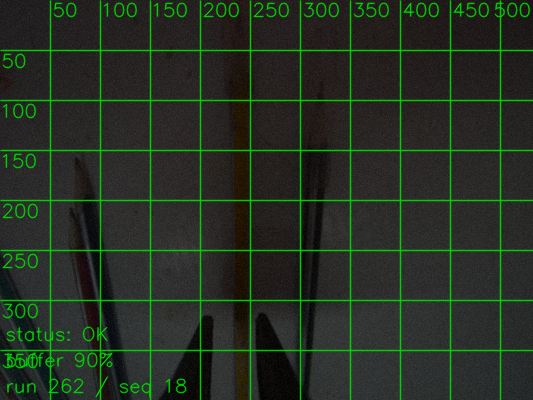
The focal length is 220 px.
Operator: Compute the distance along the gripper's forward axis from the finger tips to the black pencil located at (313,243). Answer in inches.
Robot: 0.7 in
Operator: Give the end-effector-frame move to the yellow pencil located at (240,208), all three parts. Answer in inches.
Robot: 0.0 in right, 1.7 in up, 0.8 in forward
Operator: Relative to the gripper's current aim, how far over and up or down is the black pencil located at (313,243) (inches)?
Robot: 1.3 in right, 1.1 in up
